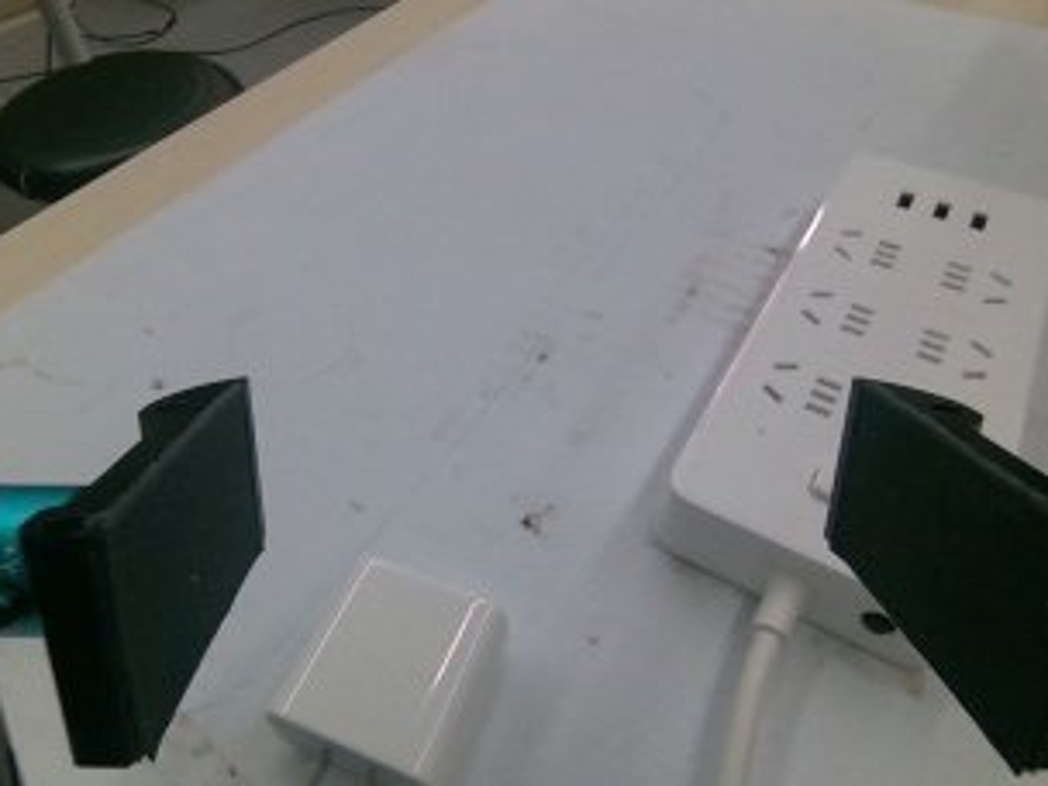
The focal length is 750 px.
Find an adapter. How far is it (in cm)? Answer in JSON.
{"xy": [387, 673], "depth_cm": 18.7}
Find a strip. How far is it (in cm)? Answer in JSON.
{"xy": [880, 360], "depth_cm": 24.8}
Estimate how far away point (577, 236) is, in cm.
35.0
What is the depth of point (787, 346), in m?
0.253
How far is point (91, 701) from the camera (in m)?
0.070
